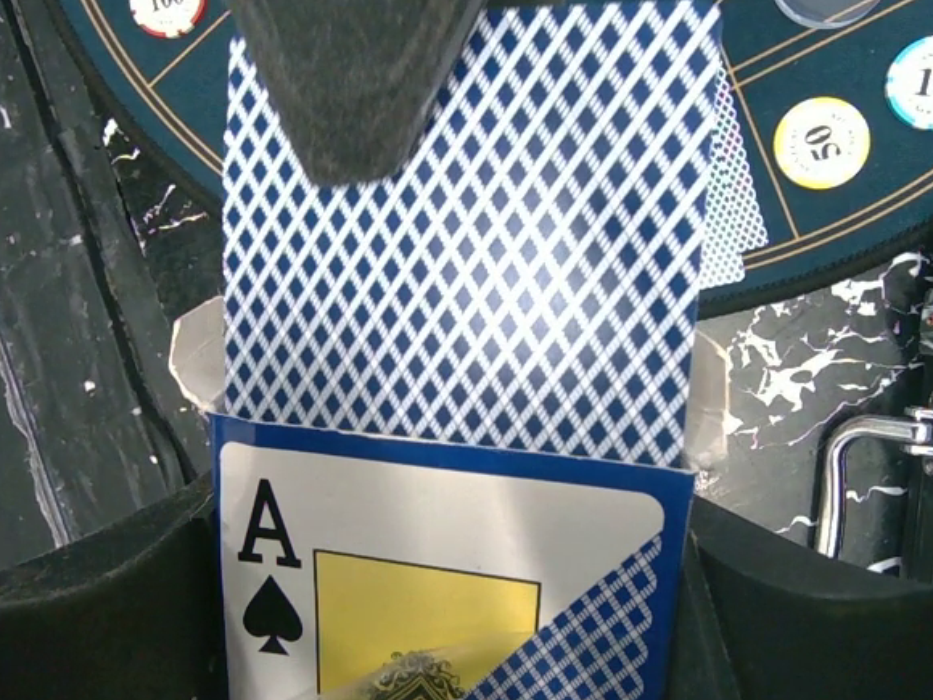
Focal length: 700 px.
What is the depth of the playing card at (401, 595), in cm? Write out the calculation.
Real size ~ 6.0 cm
Edge pixels: (222, 574), (666, 626)
Size in pixels = sqrt((666 - 222)**2 + (626 - 574)**2) = 447 px
Depth = focal length * real size / size in pixels = 700 * 6.0 / 447 = 9.4 cm
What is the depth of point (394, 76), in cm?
7.6
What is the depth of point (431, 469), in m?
0.087
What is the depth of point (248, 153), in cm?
8.8
